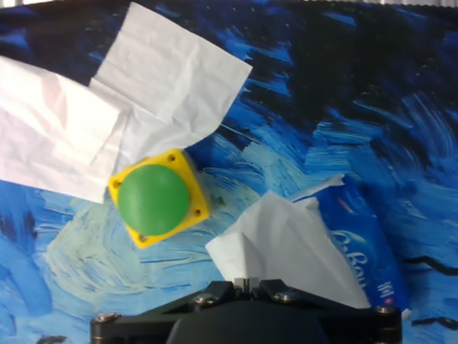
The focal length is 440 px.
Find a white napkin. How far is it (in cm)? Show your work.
Location: (168, 72)
Endpoints: (98, 71), (211, 132)
Apparent size = √((211 − 98)² + (132 − 71)²) = 128 px
Physical size ≈ 13.4 cm
Depth = focal length × physical size ÷ apparent size = 440 × 13.4 ÷ 128 = 46.1 cm
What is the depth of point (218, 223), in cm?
44.8
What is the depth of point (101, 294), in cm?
44.7
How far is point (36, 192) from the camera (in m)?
0.453
